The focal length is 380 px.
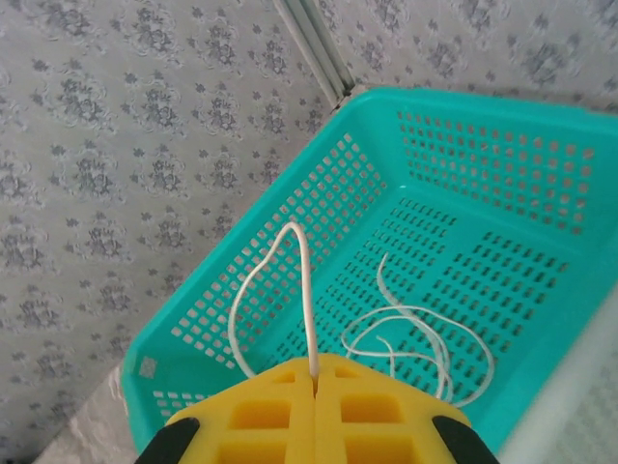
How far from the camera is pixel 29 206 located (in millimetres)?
419

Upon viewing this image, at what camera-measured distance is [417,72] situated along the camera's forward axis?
496 mm

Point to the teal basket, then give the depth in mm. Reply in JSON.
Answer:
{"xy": [208, 279], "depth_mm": 338}

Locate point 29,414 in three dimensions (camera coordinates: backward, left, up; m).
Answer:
(-0.502, 0.377, -0.244)

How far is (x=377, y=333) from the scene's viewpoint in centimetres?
33.0

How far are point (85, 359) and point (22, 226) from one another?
21.1cm

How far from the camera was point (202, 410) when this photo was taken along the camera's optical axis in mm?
67

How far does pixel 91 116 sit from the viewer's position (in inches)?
16.79

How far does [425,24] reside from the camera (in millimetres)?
426

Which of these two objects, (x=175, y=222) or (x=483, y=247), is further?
(x=175, y=222)

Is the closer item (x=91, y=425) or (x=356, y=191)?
(x=356, y=191)

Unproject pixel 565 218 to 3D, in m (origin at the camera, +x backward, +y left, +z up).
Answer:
(-0.277, -0.189, 0.010)

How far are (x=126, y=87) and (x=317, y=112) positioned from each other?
29.6 cm

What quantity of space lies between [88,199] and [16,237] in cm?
8.3

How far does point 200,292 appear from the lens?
1.107 feet

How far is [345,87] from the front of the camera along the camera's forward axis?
2.006 ft

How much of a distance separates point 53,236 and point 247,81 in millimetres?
319

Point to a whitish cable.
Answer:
(305, 280)

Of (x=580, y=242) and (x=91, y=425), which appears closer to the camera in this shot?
(x=580, y=242)
